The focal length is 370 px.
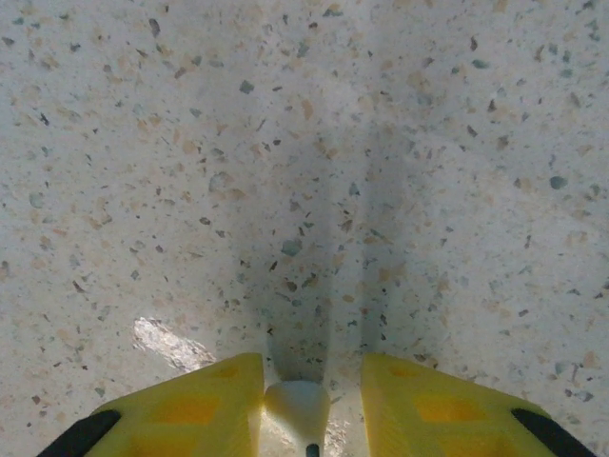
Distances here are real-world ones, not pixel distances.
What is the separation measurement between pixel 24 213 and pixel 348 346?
0.300ft

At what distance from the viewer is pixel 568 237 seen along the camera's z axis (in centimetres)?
8.6

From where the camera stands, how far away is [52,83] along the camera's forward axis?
0.297 feet

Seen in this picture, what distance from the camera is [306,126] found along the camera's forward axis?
0.087 m

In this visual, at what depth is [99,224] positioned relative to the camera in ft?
0.313

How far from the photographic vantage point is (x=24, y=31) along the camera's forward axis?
0.089m

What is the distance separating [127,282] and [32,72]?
0.056 m

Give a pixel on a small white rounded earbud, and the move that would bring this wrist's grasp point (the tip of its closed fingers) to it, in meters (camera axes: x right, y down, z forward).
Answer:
(297, 404), offset (-0.003, 0.007, -0.004)

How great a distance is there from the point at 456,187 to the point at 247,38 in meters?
0.059

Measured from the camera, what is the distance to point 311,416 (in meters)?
0.088

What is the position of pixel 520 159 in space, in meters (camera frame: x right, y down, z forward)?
(0.049, -0.017, 0.084)

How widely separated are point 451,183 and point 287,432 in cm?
7.1

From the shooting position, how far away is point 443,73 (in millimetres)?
82

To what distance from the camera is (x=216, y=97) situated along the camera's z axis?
0.088m

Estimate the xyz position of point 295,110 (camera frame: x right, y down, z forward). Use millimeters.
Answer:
(-2, -28, 87)
